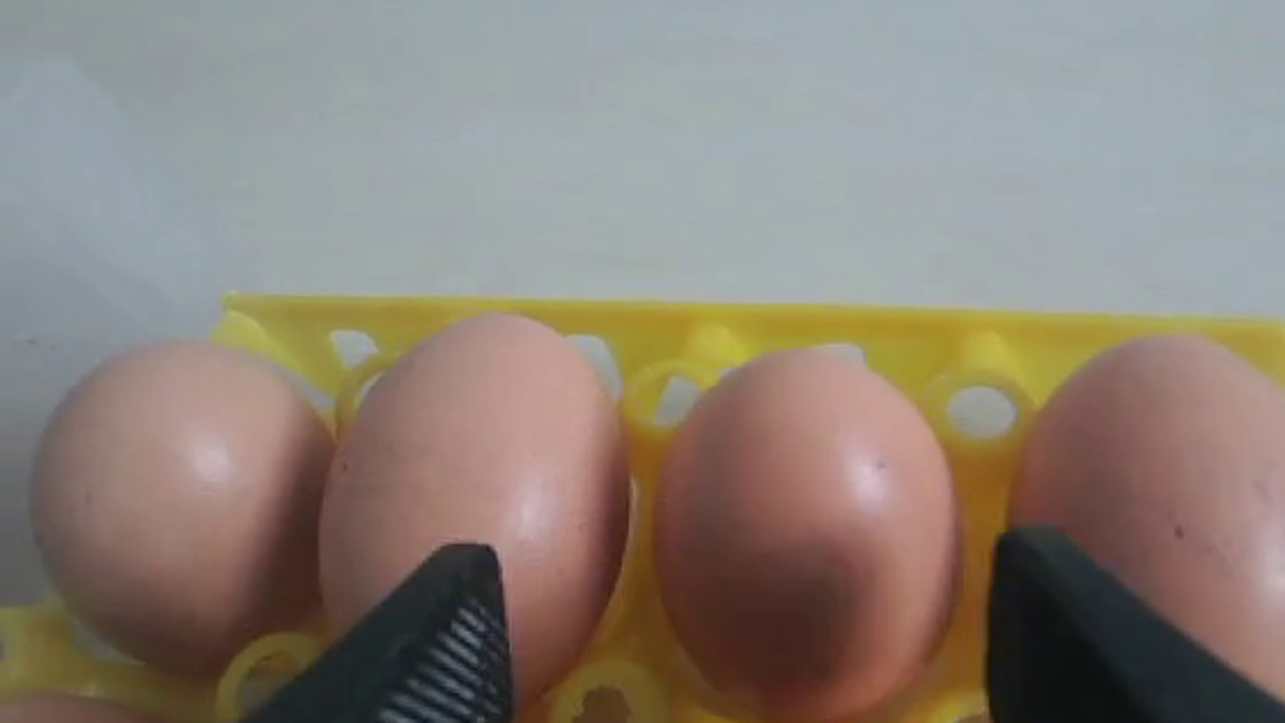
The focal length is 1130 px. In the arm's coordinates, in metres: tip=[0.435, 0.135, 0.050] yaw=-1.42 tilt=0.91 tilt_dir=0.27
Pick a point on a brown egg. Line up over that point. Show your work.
Brown egg: pixel (808, 531)
Spot straight below the gripper: (764, 669)
Error right in the picture ≈ 0.007 m
Error up in the picture ≈ 0.012 m
Picture right, in the arm's axes = (cos(yaw), sin(yaw)) = (cos(-1.42), sin(-1.42)) = (0.150, -0.989)
Picture up, in the arm's axes = (-sin(yaw), cos(yaw)) = (0.989, 0.150)
Move = error right × picture right + error up × picture up = 0.007 × (0.150, -0.989) + 0.012 × (0.989, 0.150) = (0.013, -0.005) m
Goal = tip + move = (0.435, 0.135) + (0.013, -0.005) = (0.448, 0.130) m
Distance to move = √(0.013² + (-0.005)²) = 0.014 m
Lined up before the move (within 0.02 m)? 0.014 < 0.02, so yes
